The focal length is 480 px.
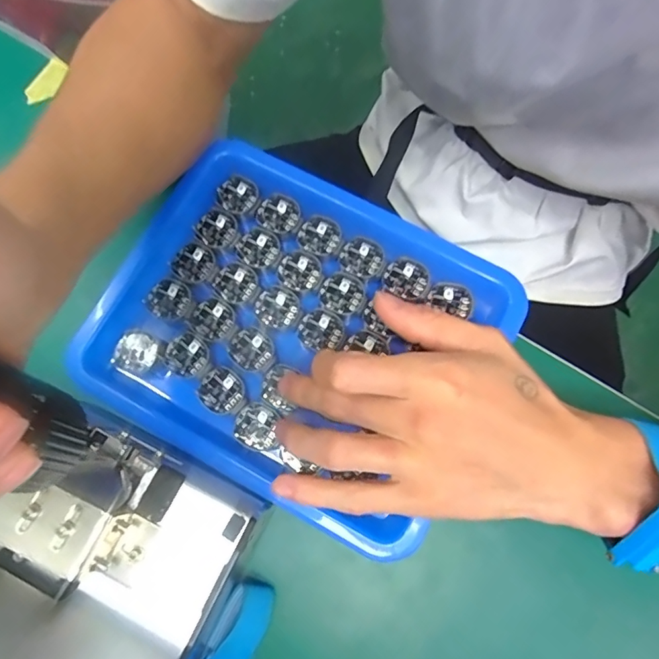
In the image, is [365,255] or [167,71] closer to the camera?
[167,71]

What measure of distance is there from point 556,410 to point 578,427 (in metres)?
0.012

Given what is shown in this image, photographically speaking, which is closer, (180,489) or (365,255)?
(180,489)

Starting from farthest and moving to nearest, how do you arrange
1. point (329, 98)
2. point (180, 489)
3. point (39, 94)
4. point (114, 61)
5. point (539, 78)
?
point (329, 98) → point (39, 94) → point (539, 78) → point (114, 61) → point (180, 489)

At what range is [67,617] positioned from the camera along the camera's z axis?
18.1 cm

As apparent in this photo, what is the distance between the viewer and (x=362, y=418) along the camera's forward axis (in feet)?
0.722

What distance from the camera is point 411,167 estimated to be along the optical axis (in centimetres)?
50.9

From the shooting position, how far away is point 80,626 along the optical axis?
0.181 meters

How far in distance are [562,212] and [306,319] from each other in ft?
1.074

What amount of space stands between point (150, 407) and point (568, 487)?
0.213 m

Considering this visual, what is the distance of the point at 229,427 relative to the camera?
0.885 feet

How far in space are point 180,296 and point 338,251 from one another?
9.8cm

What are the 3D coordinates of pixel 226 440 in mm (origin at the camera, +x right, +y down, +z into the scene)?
(-56, 61, 265)

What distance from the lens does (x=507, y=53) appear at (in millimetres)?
263

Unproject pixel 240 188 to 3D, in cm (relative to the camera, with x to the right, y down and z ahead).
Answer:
(-5.6, -8.9, 30.3)

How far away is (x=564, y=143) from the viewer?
13.87 inches

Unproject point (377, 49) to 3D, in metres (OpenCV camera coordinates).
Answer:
(0.134, -0.781, 1.348)

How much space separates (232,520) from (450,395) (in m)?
0.104

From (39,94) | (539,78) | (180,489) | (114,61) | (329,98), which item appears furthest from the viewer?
(329,98)

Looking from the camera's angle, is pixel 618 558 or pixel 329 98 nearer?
pixel 618 558

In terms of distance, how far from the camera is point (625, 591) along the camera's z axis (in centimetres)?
47.0

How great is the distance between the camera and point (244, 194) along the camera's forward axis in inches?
11.91

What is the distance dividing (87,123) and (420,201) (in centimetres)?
34.7
